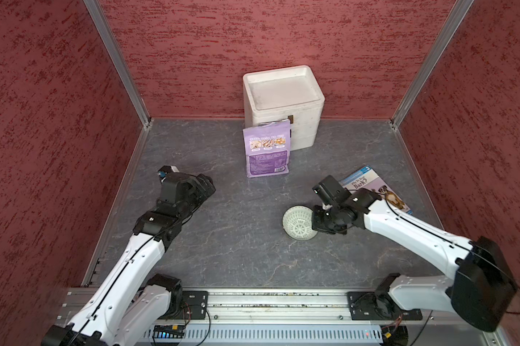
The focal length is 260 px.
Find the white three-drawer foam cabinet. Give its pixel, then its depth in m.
(296, 95), 0.989 m
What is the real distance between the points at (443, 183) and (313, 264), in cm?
57.1
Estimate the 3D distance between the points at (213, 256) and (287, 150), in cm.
44.2
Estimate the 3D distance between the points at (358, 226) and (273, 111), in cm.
47.5
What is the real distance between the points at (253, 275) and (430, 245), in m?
0.523
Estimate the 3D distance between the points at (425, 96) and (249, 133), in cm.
74.2
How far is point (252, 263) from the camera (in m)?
0.830
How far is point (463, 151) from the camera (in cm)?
86.6
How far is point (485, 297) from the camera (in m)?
0.408
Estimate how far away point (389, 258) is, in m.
0.847
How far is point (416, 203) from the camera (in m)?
0.979
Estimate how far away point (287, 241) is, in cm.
87.7
